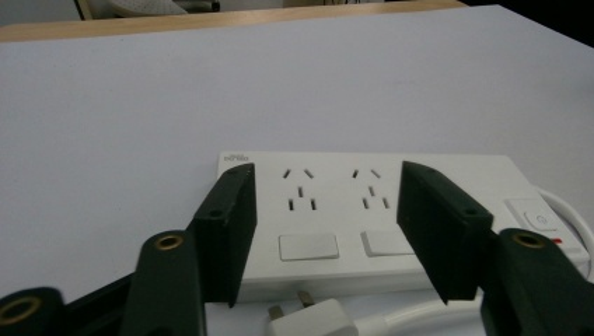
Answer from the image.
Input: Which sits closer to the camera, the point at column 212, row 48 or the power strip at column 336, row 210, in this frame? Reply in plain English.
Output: The power strip at column 336, row 210, it seems.
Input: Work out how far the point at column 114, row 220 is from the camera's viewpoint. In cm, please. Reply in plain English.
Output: About 17.7 centimeters from the camera.
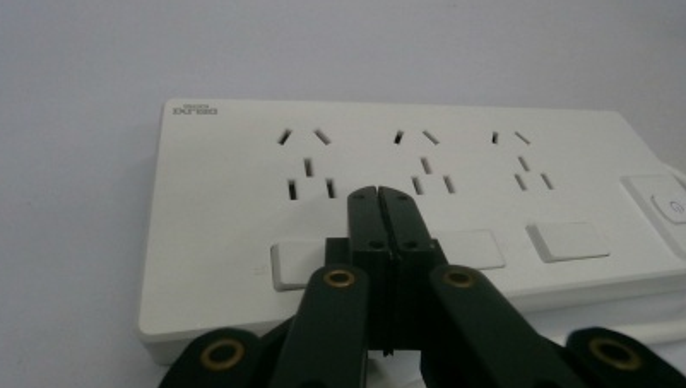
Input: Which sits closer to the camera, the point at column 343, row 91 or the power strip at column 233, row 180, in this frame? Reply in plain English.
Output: The power strip at column 233, row 180, it seems.
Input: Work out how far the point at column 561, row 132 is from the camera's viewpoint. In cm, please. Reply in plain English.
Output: About 17.0 centimeters from the camera.
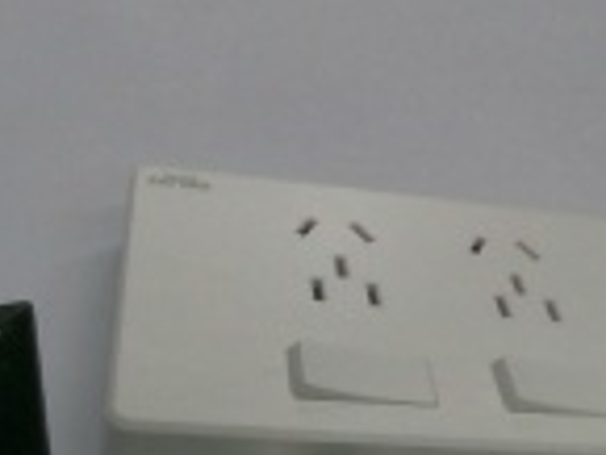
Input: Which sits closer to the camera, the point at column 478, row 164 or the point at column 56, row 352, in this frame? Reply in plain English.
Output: The point at column 56, row 352, it seems.
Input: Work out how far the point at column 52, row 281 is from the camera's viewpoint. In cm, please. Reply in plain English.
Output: About 22.3 centimeters from the camera.
